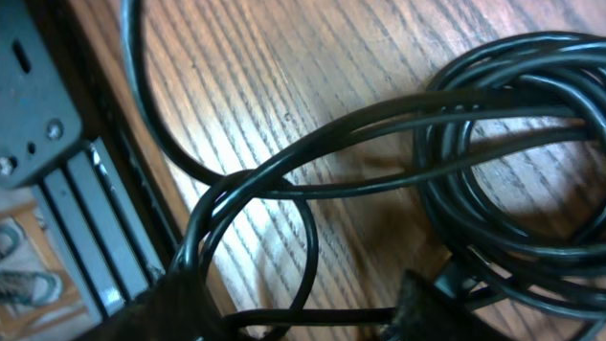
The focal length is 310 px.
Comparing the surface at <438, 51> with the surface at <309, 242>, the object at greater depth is the surface at <309, 242>.
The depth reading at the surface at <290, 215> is fourteen centimetres.
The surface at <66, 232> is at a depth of sixteen centimetres.
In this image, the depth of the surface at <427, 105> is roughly nine centimetres.
